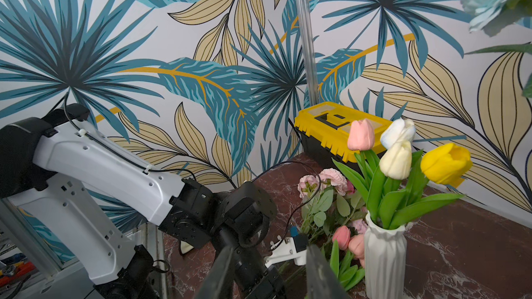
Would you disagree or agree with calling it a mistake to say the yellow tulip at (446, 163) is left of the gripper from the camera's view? Agree
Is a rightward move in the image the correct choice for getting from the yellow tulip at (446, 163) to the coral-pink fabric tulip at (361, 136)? No
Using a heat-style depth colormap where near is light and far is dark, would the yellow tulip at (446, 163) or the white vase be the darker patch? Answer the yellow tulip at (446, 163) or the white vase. The white vase
